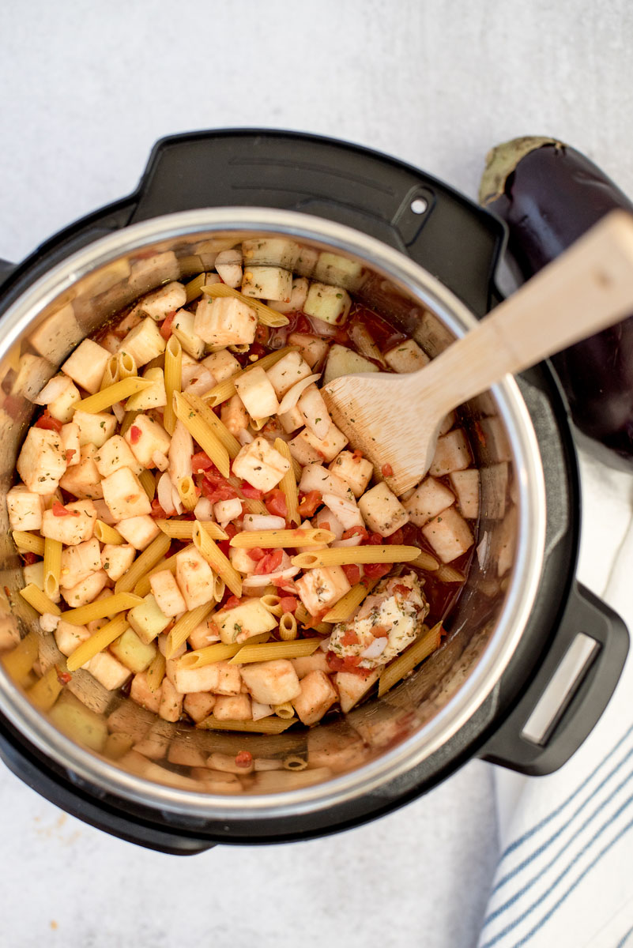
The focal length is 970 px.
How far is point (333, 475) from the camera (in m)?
0.453
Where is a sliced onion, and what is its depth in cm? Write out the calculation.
Position in the image: (269, 577)
Edges: (242, 584), (299, 569)
Span in the image = √((299 - 242)² + (584 - 569)²) = 59 px
True span ≈ 2.8 cm
Depth = focal length · true span / span in the image = 970 · 2.8 / 59 = 46.0 cm
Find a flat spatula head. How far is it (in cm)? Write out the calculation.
Position in the image: (386, 423)
Edges: (344, 375), (425, 472)
Span in the image = √((425 - 344)² + (472 - 375)²) = 126 px
True span ≈ 5.6 cm
Depth = focal length · true span / span in the image = 970 · 5.6 / 126 = 43.1 cm
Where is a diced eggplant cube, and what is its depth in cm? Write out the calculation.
Position in the image: (224, 321)
Edges: (195, 317), (256, 327)
Span in the image = √((256 - 195)² + (327 - 317)²) = 62 px
True span ≈ 2.7 cm
Depth = focal length · true span / span in the image = 970 · 2.7 / 62 = 42.2 cm
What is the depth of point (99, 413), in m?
0.443
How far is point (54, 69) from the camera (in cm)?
52.1
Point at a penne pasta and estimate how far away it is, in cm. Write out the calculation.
Position in the image: (356, 555)
Edges: (291, 560), (419, 551)
Span in the image = √((419 - 291)² + (560 - 551)²) = 128 px
True span ≈ 5.8 cm
Depth = focal length · true span / span in the image = 970 · 5.8 / 128 = 44.0 cm
